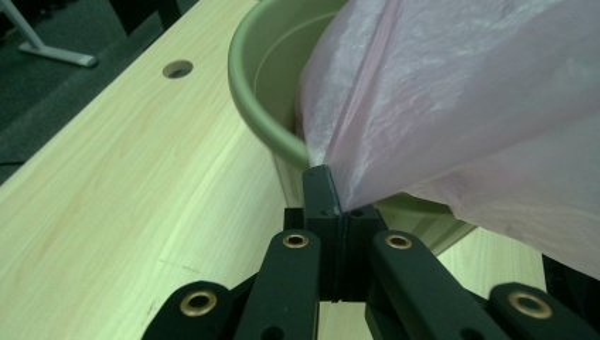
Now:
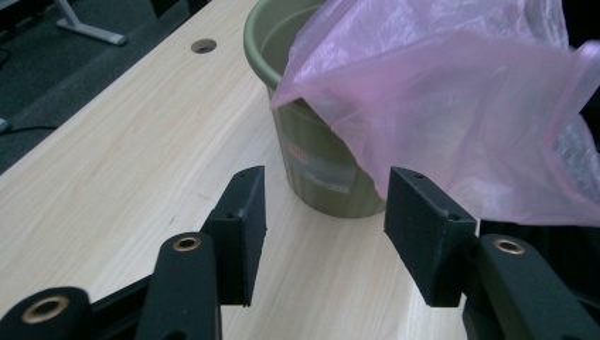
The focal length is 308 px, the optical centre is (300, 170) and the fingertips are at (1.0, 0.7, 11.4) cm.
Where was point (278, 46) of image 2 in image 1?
[276, 67]
